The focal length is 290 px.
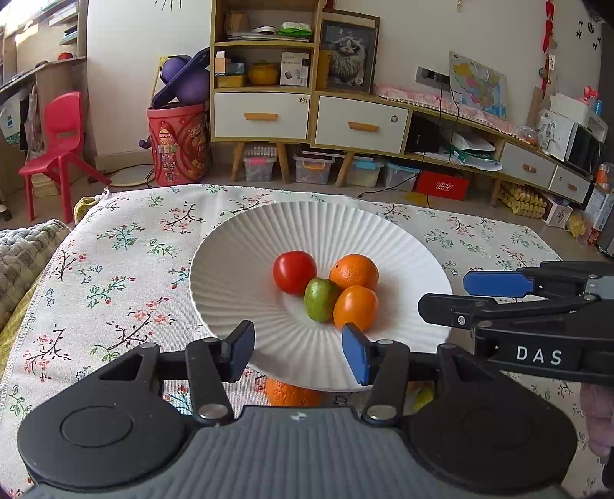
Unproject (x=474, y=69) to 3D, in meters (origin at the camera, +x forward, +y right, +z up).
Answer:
(0.998, 0.892, 0.986)

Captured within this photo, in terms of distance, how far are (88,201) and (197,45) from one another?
41.62 inches

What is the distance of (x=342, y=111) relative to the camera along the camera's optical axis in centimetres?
96.1

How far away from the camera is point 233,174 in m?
1.14

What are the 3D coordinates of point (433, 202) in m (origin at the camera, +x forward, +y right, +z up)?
(1.198, 0.620, 0.279)

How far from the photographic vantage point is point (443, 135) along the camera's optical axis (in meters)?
1.11

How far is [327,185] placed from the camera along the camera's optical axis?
3.927 ft

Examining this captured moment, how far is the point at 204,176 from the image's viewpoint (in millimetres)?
1178

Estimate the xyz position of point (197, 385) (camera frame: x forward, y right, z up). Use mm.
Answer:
(72, -29, -34)

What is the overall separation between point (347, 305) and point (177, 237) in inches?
7.98

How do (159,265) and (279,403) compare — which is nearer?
(279,403)

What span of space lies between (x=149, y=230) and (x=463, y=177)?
137.4 cm

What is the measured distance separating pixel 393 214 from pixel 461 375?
33.1 cm

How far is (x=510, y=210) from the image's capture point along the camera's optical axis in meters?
1.28

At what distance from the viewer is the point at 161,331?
0.666 feet

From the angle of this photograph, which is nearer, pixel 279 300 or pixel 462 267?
pixel 279 300

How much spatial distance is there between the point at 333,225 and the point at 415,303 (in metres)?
0.12

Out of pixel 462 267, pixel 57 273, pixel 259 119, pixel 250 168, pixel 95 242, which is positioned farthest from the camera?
pixel 250 168

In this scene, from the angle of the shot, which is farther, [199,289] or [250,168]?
[250,168]

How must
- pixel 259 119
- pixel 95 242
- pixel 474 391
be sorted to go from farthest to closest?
pixel 259 119 > pixel 95 242 > pixel 474 391

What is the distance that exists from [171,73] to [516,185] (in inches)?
69.52

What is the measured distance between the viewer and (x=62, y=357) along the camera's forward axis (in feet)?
0.53

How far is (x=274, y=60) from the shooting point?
3.195 ft
